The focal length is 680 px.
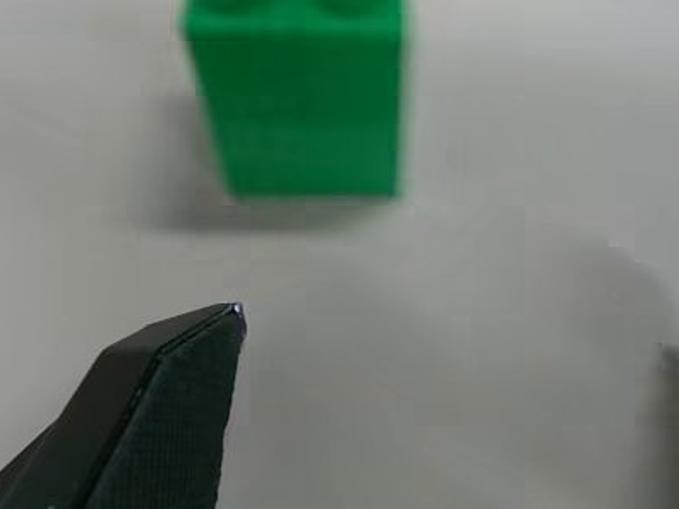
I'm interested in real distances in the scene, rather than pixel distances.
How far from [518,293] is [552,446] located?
0.085 ft

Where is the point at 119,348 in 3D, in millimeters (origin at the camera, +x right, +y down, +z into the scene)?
(-25, 11, 79)

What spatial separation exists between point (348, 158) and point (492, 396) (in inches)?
1.79

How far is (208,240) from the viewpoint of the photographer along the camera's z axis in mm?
118

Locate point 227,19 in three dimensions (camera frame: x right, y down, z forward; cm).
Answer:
(-1.5, -3.2, 9.6)

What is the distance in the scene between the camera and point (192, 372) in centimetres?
8.3

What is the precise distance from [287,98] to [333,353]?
0.129 feet

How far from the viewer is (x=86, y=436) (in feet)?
0.216

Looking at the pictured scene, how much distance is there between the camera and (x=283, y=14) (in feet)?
0.316

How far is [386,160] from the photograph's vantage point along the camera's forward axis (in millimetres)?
114

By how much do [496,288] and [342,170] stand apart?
3.3 centimetres

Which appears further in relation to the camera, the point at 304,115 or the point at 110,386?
the point at 304,115

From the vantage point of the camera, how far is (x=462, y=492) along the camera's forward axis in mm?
91

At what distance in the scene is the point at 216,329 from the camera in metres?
0.091

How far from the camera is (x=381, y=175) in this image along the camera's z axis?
0.117 m

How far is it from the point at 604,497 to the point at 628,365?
0.022m

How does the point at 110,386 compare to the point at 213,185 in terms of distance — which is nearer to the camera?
the point at 110,386

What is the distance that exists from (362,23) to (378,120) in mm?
16

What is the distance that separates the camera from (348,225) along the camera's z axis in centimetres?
11.8

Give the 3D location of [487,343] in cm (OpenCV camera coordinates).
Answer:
(2.3, 1.4, 10.4)

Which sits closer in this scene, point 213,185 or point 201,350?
point 201,350
